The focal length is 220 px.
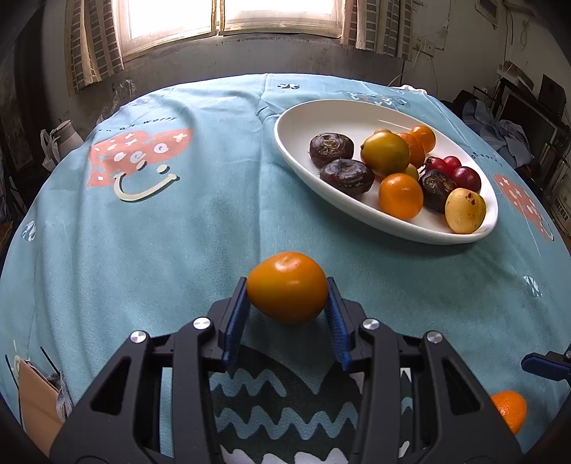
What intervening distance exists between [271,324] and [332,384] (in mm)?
48

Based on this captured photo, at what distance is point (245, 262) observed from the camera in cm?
13.6

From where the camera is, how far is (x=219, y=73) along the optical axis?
78.8 cm

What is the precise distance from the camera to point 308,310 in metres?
0.096

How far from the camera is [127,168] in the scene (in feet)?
0.615

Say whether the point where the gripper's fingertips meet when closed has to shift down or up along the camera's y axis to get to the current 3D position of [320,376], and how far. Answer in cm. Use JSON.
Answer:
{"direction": "down", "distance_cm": 4.4}

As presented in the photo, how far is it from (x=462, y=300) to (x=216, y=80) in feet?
2.109

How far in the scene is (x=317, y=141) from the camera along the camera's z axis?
0.635 ft

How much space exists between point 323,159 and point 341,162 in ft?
0.078

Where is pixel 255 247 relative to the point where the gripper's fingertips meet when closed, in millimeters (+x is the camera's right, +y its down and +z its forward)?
(-19, -21, 14)

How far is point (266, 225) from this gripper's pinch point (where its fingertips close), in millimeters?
47

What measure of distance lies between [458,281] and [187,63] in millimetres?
1129

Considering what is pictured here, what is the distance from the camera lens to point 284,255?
0.106m

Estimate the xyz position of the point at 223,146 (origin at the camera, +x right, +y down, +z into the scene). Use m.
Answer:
(-0.065, -0.085, 0.216)

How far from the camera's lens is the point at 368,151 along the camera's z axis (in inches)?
6.18

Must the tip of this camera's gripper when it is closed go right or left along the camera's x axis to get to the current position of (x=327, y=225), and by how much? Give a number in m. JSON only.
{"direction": "right", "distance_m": 0.031}

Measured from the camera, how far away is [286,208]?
0.553 feet

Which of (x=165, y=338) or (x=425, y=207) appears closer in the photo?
(x=165, y=338)

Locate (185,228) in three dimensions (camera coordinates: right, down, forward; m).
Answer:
(-0.073, 0.001, 0.149)

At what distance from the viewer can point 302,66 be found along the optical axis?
2.685ft

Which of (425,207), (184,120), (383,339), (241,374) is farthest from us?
(184,120)

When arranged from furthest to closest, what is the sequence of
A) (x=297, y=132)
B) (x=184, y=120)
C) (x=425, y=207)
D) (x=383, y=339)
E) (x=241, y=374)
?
(x=184, y=120)
(x=297, y=132)
(x=425, y=207)
(x=241, y=374)
(x=383, y=339)

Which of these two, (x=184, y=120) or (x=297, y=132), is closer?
(x=297, y=132)

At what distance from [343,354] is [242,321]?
49 mm

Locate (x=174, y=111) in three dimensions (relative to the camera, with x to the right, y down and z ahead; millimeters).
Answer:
(-186, -193, 297)

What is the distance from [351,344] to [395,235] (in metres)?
0.087

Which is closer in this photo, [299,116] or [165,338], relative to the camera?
[165,338]
